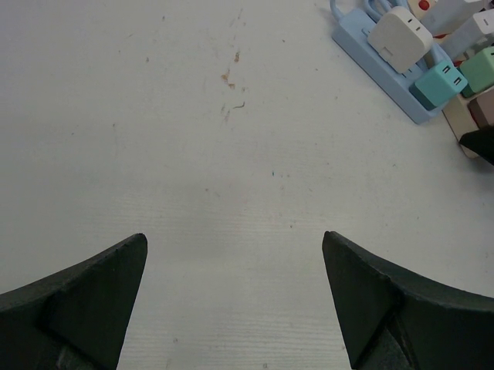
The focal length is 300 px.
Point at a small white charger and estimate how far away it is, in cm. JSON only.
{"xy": [400, 38], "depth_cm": 33.8}
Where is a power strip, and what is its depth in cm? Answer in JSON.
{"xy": [350, 34], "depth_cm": 37.9}
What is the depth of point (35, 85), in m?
0.323
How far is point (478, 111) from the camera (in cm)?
36.5
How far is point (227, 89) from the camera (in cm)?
36.0
